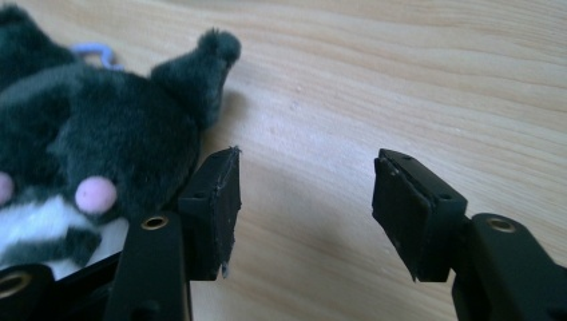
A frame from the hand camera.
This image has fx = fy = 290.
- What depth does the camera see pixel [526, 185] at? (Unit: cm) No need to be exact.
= 14
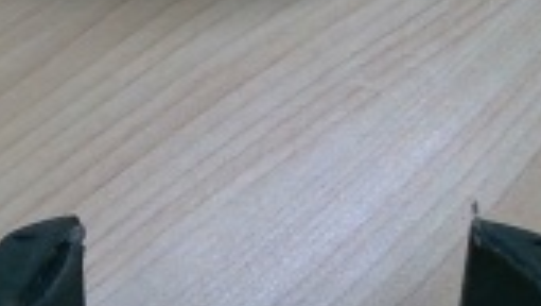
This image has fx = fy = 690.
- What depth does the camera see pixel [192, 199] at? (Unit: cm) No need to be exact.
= 15
